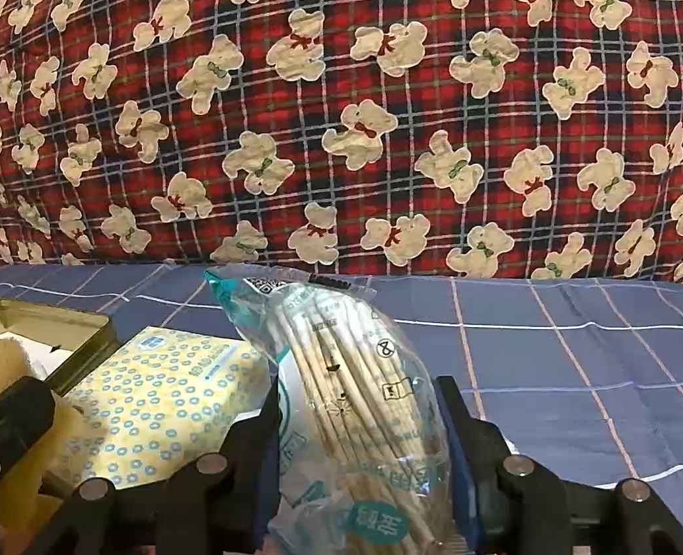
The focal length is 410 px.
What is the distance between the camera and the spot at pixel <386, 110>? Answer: 37.4 cm
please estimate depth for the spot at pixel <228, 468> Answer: 7.5 cm
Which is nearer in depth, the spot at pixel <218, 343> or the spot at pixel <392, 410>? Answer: The spot at pixel <392, 410>
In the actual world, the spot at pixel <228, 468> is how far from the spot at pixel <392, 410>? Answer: 4.3 cm
